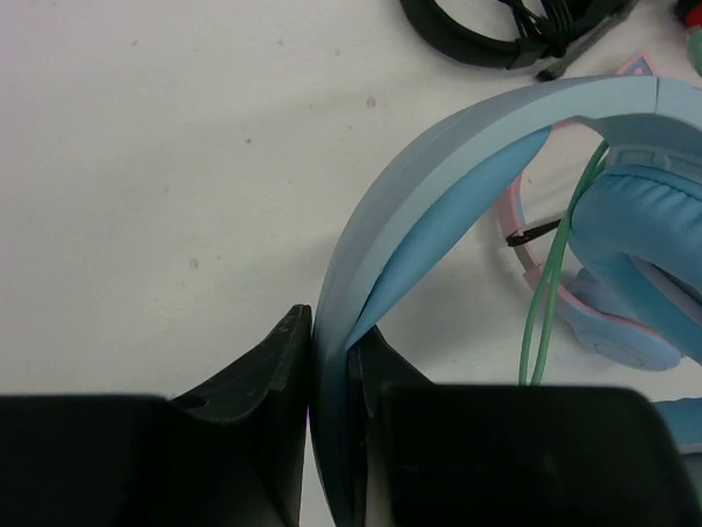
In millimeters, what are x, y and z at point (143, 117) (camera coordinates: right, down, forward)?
(-149, -105, 325)

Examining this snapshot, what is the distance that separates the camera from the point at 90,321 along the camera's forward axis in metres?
0.312

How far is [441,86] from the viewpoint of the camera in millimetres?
357

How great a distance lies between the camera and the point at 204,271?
1.063 feet

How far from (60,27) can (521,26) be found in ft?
1.101

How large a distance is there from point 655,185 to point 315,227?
9.09 inches

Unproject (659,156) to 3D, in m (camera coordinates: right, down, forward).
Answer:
(0.092, -0.032, 0.135)

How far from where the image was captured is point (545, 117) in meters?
0.103

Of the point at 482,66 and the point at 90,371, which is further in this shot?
the point at 482,66

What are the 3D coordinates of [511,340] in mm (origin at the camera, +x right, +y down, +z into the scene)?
(124, 59, 352)

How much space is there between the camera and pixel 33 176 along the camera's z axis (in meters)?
0.312

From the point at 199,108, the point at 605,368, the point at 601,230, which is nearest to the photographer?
the point at 601,230

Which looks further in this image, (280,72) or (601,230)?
(280,72)

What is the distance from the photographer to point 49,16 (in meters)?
0.321

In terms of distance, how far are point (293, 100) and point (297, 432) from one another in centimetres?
28.8

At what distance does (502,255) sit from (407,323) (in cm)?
9.2

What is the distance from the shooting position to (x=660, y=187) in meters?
0.138

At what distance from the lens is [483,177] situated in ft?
0.347

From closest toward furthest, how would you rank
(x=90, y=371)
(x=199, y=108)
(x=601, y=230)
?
(x=601, y=230) → (x=90, y=371) → (x=199, y=108)

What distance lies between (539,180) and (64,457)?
378 mm

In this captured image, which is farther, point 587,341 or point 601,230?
point 587,341

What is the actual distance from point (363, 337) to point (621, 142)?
4.15 inches

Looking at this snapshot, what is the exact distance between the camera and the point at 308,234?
0.336m
